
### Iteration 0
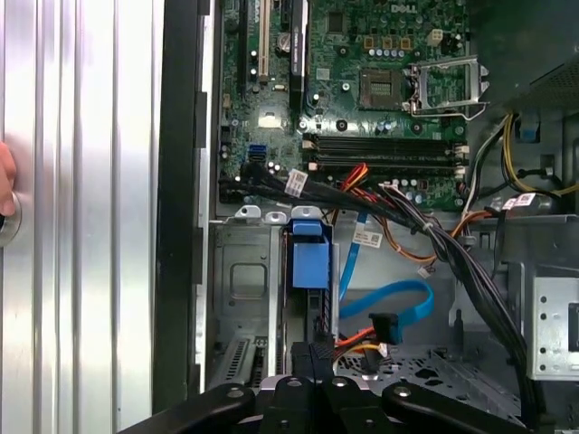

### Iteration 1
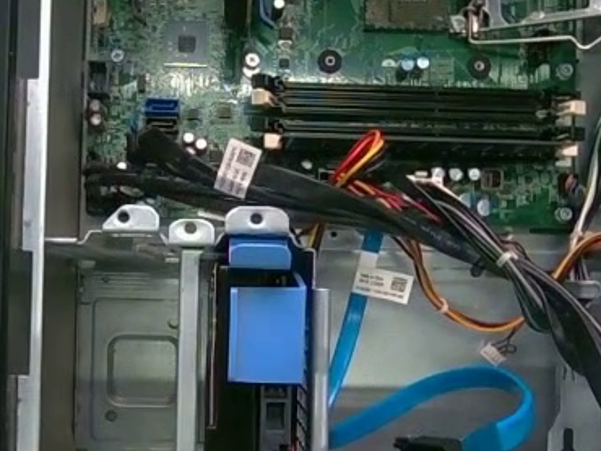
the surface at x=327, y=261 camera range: 33.3 cm
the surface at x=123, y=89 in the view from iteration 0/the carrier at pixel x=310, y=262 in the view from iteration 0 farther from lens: the surface at x=123, y=89 in the view from iteration 0
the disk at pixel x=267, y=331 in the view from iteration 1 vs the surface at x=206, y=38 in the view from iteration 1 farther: the surface at x=206, y=38 in the view from iteration 1
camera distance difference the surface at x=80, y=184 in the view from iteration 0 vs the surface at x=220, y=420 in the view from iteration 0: 27.2 cm
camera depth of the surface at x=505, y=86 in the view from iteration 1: 34.2 cm
